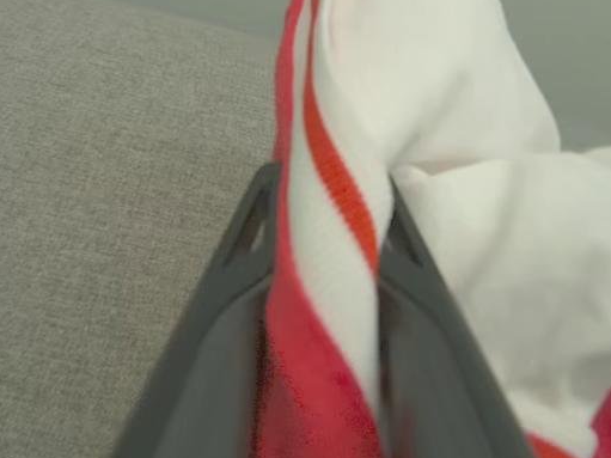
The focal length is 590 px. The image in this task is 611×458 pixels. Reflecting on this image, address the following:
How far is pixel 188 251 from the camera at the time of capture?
19.2 centimetres

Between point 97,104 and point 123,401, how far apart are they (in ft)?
0.40

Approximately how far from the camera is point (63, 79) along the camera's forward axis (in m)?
0.23

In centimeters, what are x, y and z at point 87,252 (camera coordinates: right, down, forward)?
(-6.7, 0.7, 18.1)

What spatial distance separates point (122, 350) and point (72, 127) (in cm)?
9.3

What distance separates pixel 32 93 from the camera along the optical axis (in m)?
0.22

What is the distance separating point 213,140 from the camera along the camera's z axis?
0.752ft

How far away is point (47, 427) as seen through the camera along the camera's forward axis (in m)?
0.15

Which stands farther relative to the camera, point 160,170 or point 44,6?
point 44,6

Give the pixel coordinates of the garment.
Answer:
(321, 240)

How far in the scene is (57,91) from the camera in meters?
0.22

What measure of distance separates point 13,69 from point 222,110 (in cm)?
8.5

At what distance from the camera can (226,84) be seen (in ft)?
0.85

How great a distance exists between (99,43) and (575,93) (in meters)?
0.56

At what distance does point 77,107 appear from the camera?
0.726 ft

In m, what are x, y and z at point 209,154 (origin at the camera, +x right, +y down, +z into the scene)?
(-0.037, -0.029, 0.223)
